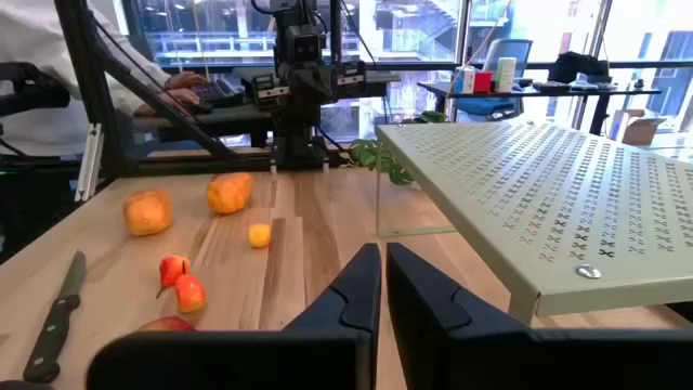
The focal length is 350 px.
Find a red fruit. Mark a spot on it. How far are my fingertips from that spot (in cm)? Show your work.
Where the fingertips would meet: at (387, 255), depth ≈ 10.9 cm
Red fruit: at (188, 287), depth ≈ 33.9 cm
Ahead = object depth - fingertip depth = 33.9 - 10.9 = 23.0 cm
Right of the fingertips ≈ -17.1 cm
Down from the fingertips ≈ 7.1 cm
Distance = sqrt(ahead^2 + right^2 + down^2) = sqrt(23.0^2 + (-17.1)^2 + 7.1^2) = 29.5 cm
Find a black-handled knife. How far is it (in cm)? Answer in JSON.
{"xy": [41, 369], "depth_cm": 26.9}
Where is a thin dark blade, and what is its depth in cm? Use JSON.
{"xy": [70, 287], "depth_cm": 37.1}
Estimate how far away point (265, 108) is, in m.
0.539
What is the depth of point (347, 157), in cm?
75.9
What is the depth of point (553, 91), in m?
2.491
